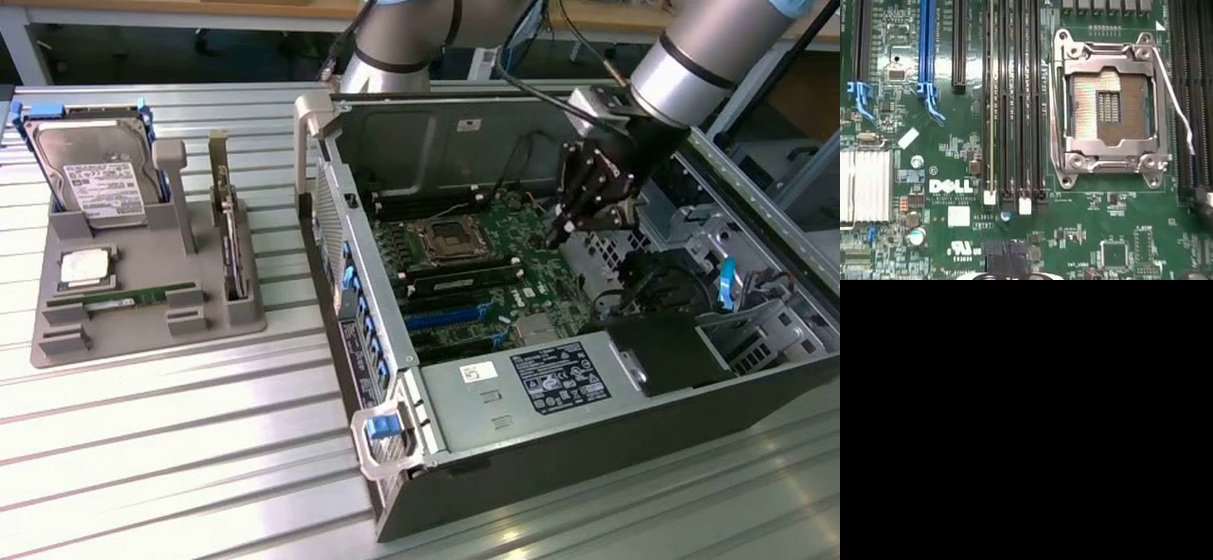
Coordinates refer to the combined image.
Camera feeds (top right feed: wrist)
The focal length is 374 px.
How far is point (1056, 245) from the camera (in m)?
0.23
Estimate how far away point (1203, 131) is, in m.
0.24
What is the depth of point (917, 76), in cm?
23.7
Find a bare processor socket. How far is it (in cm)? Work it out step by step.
Pixel: (1106, 111)
Opposite edges: (1108, 44), (1110, 172)
Size in the image = sqrt((1110 - 1108)**2 + (172 - 44)**2) = 128 px
Actual size ~ 8.4 cm
Depth = focal length * actual size / size in the image = 374 * 8.4 / 128 = 24.5 cm
